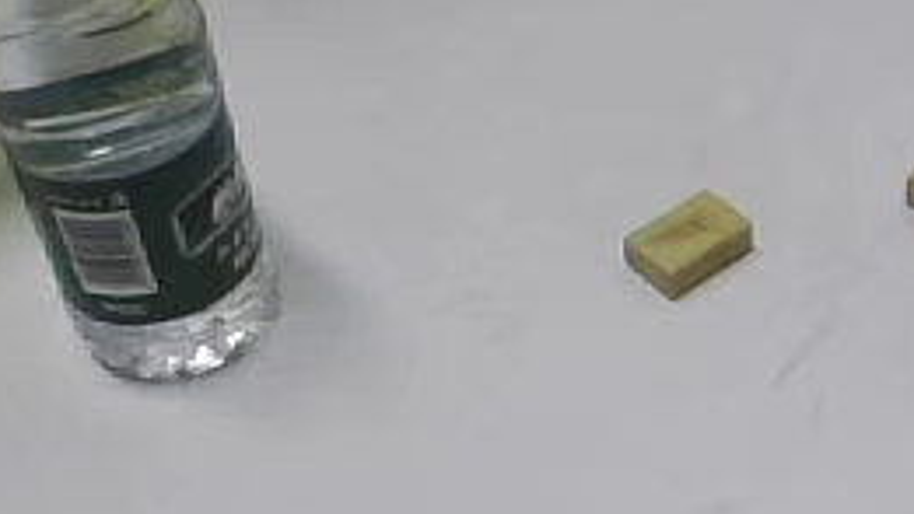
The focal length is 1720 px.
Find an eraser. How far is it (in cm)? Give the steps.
Location: (691, 239)
Edges: (638, 275), (739, 212)
Apparent size = sqrt((739 - 638)**2 + (275 - 212)**2) = 119 px
Physical size ~ 3.5 cm
Depth = focal length * physical size / apparent size = 1720 * 3.5 / 119 = 50.6 cm
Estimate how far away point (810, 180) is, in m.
0.523
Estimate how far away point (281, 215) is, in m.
0.533
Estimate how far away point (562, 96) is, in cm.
56.2
